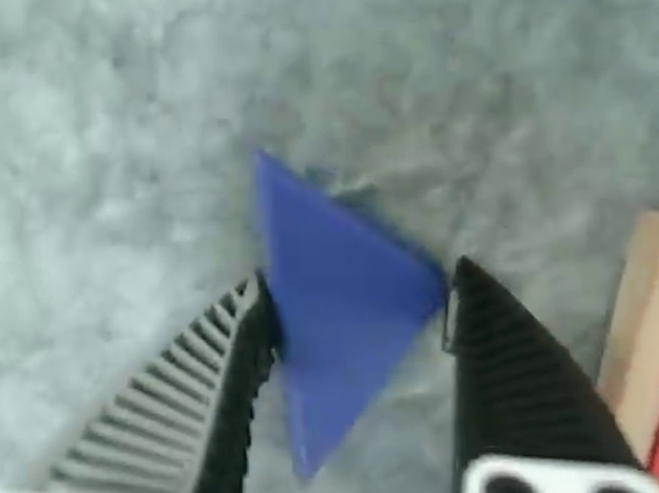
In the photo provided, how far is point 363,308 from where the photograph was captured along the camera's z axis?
0.364 ft

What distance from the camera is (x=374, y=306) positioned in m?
0.111

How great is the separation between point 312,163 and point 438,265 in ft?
0.097

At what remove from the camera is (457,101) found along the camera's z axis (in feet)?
0.336

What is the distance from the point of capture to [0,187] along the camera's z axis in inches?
4.12

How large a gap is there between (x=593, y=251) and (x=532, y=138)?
25 millimetres

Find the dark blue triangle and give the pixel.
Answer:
(336,252)

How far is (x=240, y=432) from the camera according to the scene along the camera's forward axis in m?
0.099

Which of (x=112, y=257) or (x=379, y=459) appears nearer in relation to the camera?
(x=112, y=257)

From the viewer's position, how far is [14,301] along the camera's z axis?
113 millimetres

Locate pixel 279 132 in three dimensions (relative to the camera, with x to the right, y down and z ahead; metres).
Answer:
(-0.008, -0.018, 0.103)

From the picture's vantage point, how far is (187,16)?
0.095m

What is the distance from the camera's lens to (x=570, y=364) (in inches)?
3.79

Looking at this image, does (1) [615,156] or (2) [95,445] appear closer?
(2) [95,445]

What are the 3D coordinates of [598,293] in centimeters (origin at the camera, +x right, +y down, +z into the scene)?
(5.0, 0.9, 11.9)

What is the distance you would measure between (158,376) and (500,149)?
0.214ft

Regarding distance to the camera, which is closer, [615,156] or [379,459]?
[615,156]

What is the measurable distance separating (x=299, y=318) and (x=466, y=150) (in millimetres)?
40
